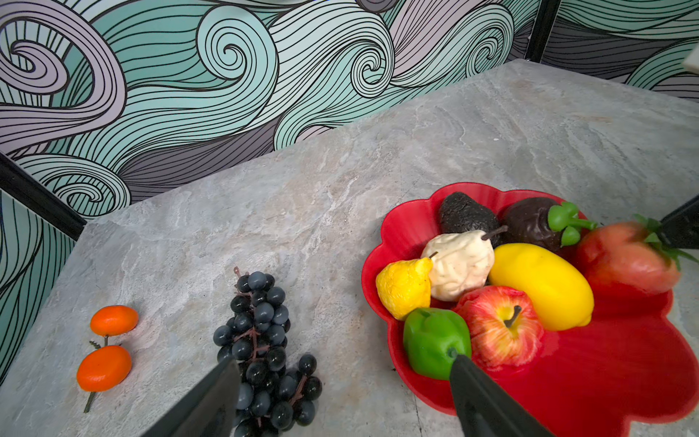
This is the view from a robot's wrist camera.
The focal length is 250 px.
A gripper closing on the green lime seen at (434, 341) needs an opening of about 5 cm.
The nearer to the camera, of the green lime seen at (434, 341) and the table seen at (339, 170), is the green lime.
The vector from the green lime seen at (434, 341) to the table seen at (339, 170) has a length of 35 cm.
